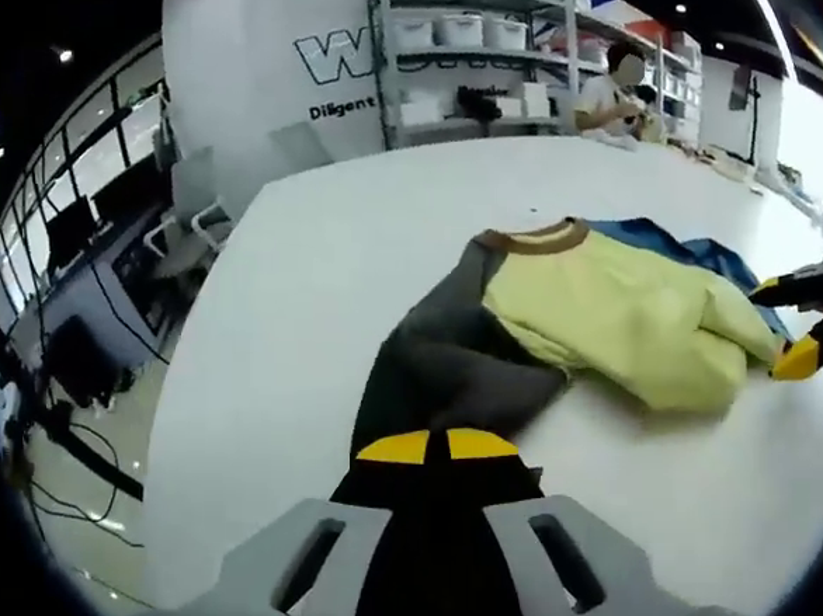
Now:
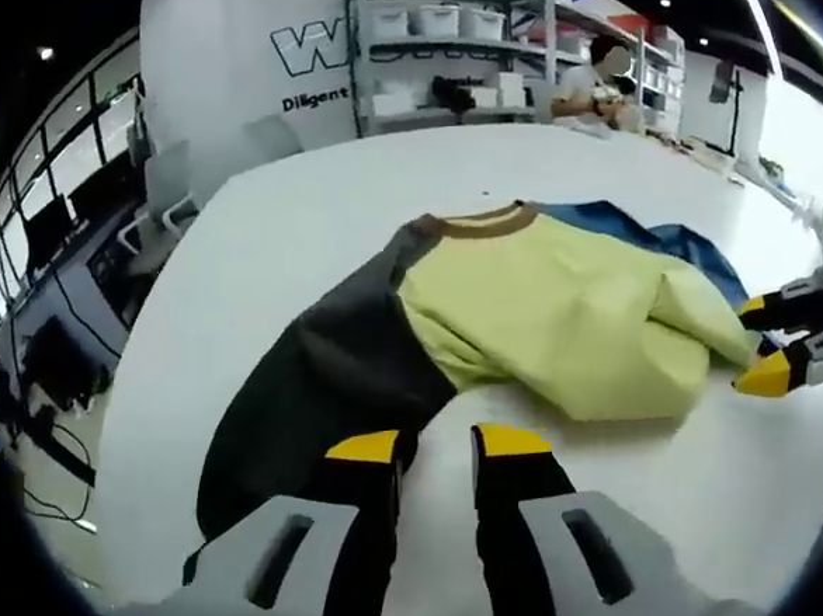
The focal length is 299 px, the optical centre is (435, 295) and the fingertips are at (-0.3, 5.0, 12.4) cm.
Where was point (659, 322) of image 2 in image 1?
[706, 329]
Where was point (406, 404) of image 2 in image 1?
[507, 404]
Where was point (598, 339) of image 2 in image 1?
[659, 343]
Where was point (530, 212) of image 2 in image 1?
[581, 229]
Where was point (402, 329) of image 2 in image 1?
[499, 337]
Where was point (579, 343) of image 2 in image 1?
[645, 346]
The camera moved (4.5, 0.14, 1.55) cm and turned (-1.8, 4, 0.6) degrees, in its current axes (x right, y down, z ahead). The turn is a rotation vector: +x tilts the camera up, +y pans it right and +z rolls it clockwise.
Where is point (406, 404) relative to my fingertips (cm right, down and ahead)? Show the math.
In image 1: (507, 404)
Lens distortion: too large to triangulate
Estimated depth ≈ 15.3 cm
Right of the camera ≈ -1.5 cm
Down from the camera ≈ 5.9 cm
Offset = (right, down, depth) - fingertips = (-1.5, 5.9, 15.3) - (-0.3, 5.0, 12.4) = (-1.2, 0.9, 2.9) cm
Between the fingers? no
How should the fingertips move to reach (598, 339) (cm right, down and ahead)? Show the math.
In image 1: (659, 343)
Lens distortion: too large to triangulate
Estimated depth ≈ 13.4 cm
Right of the camera ≈ 8.2 cm
Down from the camera ≈ 2.2 cm
Offset = (right, down, depth) - fingertips = (8.2, 2.2, 13.4) - (-0.3, 5.0, 12.4) = (8.5, -2.8, 1.0) cm
Between the fingers? no
